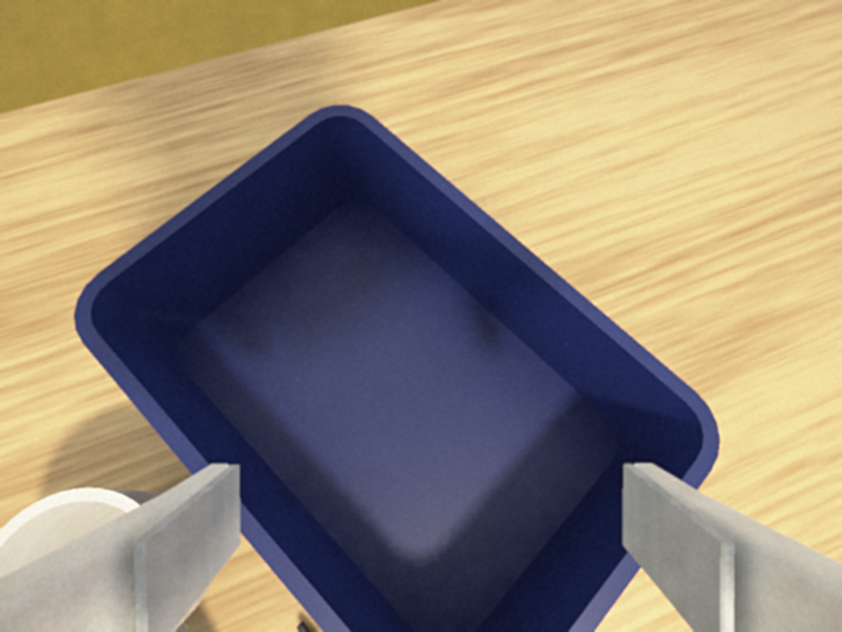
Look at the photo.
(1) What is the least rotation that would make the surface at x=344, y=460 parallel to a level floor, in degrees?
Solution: 0 degrees
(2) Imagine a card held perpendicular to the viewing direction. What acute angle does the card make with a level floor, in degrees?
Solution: 18 degrees
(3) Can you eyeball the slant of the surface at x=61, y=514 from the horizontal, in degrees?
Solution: 85 degrees
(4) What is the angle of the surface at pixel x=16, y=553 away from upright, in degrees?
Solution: 4 degrees
